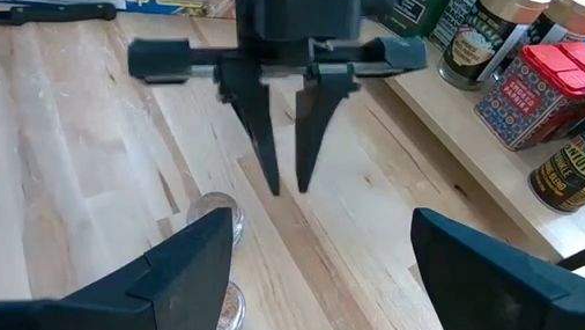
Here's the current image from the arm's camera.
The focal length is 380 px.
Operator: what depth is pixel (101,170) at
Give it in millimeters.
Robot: ~316 mm
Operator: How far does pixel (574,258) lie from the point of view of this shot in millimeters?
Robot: ~301 mm
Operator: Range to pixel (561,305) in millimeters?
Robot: ~57 mm
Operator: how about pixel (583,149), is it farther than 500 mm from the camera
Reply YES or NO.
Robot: NO
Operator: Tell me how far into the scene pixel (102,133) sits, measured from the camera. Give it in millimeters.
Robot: ~339 mm
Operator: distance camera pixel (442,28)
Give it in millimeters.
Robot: ~452 mm
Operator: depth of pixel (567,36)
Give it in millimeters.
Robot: ~376 mm
